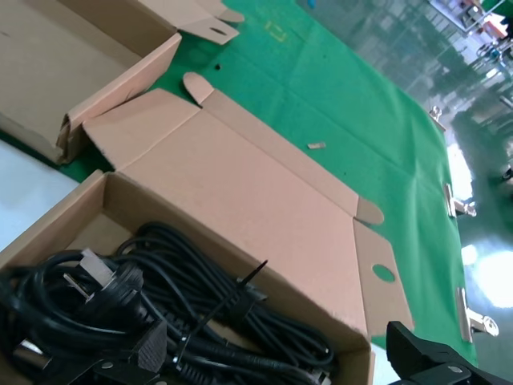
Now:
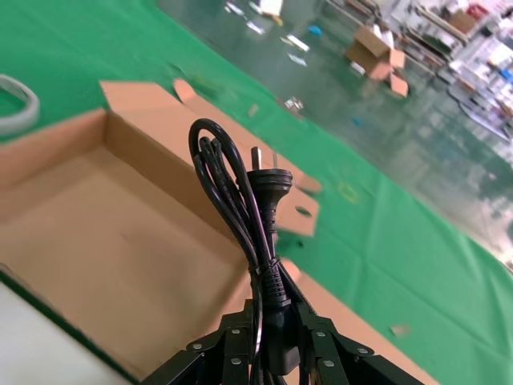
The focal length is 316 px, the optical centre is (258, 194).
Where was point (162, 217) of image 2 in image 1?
[52, 22]
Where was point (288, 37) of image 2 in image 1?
out of view
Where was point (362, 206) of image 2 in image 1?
[290, 46]
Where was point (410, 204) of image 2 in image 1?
[342, 52]
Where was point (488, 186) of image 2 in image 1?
[440, 78]
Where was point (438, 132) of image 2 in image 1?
[399, 23]
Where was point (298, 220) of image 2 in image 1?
[210, 34]
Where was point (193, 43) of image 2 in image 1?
out of view
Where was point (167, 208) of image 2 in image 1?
[59, 14]
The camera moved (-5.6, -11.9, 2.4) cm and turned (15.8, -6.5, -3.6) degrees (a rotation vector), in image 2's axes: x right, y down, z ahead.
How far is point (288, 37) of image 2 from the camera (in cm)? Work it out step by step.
In image 1: out of view, so can't triangulate
Estimated depth ≈ 367.9 cm
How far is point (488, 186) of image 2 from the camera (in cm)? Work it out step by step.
In image 1: (440, 78)
Lens distortion: small
Without the rotation = (440, 78) rotated by (-15.8, 6.5, 3.6) degrees = (483, 178)
Disparity in y = 178 - 186 = -8 px, too small to triangulate
Estimated depth ≈ 362.0 cm
